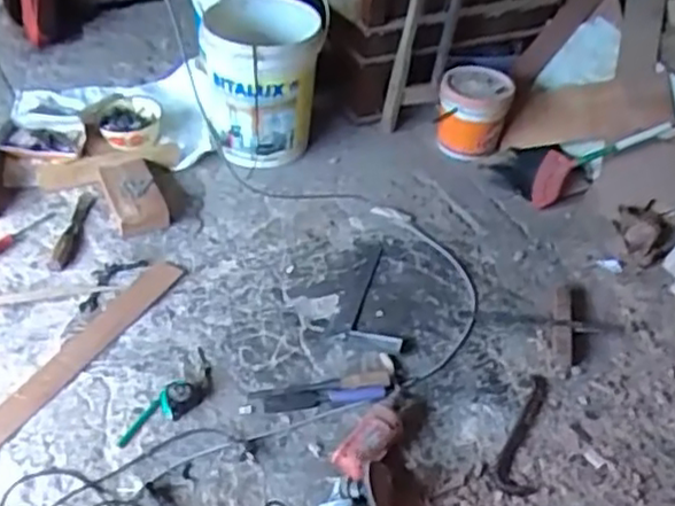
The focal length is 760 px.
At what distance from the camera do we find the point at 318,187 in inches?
79.96

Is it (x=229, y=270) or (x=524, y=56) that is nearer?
(x=229, y=270)

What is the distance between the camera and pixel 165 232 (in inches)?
71.62

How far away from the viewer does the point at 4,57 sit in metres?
2.247

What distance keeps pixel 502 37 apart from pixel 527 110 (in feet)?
0.741

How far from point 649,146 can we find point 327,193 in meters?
0.867

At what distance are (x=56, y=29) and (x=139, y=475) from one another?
1.492 m

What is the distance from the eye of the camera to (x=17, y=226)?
1767 millimetres

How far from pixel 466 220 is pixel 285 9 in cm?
70.4

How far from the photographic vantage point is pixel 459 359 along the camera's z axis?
162.5 centimetres

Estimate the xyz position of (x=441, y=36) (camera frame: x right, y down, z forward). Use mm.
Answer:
(297, -622, 2246)

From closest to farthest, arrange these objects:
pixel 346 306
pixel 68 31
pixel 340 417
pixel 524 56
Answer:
pixel 340 417
pixel 346 306
pixel 68 31
pixel 524 56

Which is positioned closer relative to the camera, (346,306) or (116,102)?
(346,306)

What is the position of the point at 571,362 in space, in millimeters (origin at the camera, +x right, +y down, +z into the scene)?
(496, 233, 1636)

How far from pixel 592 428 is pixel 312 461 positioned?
563 mm

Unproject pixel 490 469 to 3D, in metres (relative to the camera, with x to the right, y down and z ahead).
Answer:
(0.287, 0.407, 1.425)

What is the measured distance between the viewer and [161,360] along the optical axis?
152.6 cm

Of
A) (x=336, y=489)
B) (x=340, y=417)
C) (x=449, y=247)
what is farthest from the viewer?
(x=449, y=247)

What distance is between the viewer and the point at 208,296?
169.7cm

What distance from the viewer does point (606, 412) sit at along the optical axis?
5.066ft

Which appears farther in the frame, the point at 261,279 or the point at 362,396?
the point at 261,279

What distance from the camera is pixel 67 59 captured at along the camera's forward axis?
2122mm

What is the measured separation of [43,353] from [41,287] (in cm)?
18.7
